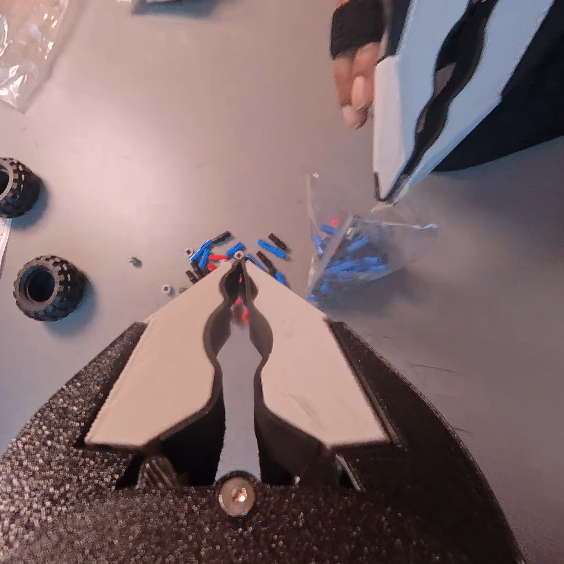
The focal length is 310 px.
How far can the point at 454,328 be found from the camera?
231 mm

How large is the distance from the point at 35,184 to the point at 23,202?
0.069ft

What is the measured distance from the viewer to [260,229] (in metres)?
0.257

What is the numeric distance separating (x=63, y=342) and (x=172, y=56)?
0.921ft

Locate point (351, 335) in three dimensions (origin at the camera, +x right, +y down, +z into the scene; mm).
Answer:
(19, 16, 95)

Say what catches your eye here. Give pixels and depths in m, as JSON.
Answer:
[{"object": "grey counter", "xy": [123, 133], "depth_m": 0.285}]

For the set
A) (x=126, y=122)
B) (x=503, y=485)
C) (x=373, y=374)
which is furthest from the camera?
(x=126, y=122)

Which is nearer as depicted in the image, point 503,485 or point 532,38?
point 532,38

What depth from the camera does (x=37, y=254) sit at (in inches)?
10.53

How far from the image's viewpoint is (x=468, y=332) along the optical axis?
23.0cm

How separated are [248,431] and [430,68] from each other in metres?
0.237

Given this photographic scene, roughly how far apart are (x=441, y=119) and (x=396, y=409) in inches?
5.93

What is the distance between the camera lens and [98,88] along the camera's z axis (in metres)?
0.297

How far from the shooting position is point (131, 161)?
0.278m

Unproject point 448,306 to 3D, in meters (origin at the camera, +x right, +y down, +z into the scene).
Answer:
(0.113, 0.018, 0.234)

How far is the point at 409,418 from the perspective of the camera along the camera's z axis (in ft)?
0.235

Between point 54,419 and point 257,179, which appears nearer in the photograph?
point 54,419

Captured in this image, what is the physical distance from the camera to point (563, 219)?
0.240m
